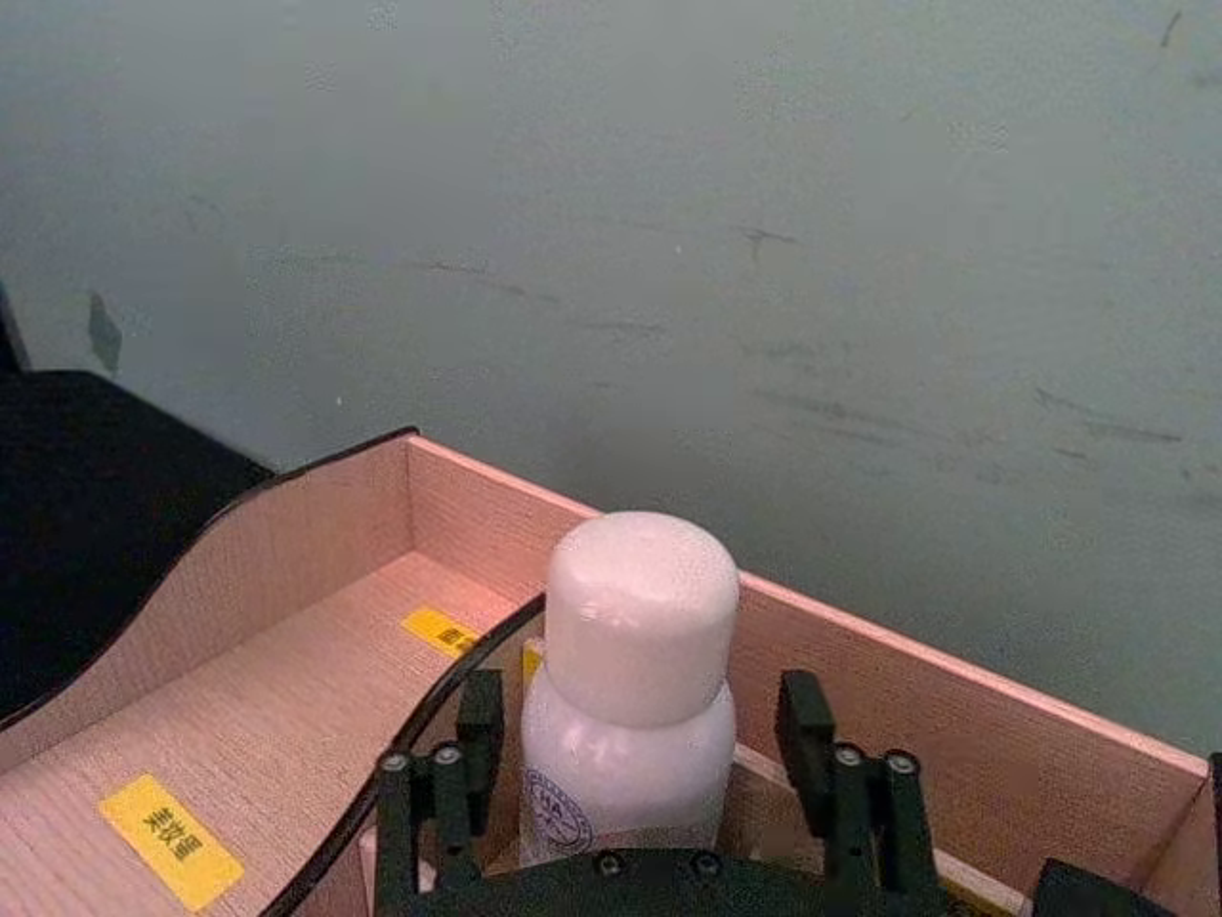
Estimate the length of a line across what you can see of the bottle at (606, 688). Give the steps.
Actual size ≈ 3.9 cm
Opposite edges: (530, 687), (729, 692)
Size in the image = √((729 − 530)² + (692 − 687)²) = 199 px
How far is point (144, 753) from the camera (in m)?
0.222
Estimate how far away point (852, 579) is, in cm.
30.6
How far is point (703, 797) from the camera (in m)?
0.145
